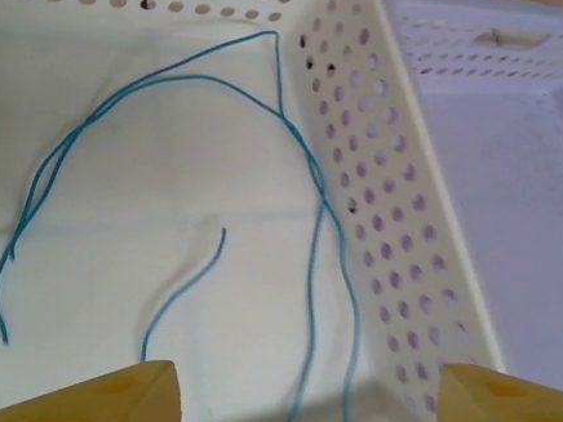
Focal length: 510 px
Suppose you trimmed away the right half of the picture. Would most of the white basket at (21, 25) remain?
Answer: Yes.
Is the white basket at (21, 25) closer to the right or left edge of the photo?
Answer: Left.
